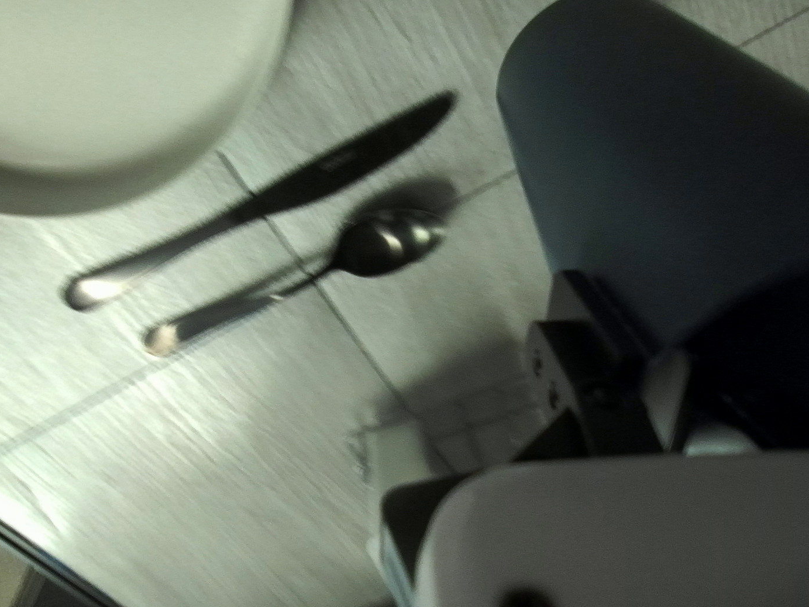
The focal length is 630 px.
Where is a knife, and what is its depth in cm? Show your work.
Pixel: (355, 158)
Edge pixels: (67, 304), (449, 112)
Apparent span = √((449 - 67)² + (304 - 112)²) = 428 px
Actual span ≈ 24.1 cm
Depth = focal length · actual span / apparent span = 630 · 24.1 / 428 = 35.5 cm
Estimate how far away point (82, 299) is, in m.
0.37
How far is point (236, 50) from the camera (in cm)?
29.8
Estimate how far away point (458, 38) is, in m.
0.30
